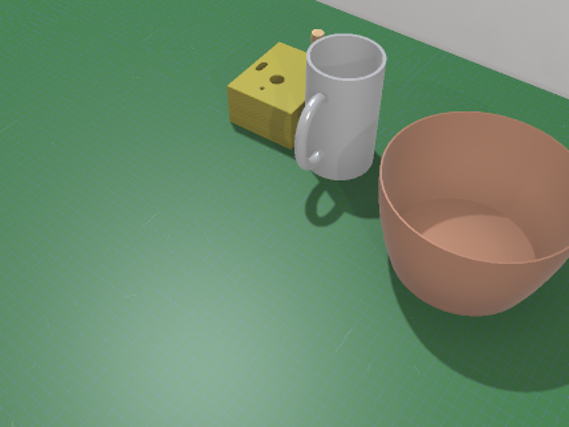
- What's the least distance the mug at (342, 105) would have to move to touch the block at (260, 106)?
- 0.8 centimetres
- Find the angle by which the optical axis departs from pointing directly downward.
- 41°
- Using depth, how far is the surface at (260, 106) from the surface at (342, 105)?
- 10.6 centimetres
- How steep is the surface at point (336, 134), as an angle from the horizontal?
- 90°
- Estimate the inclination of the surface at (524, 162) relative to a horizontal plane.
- 81°
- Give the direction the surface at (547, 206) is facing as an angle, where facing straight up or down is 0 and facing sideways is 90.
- 78°
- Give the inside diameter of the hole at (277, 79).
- 1.5 centimetres
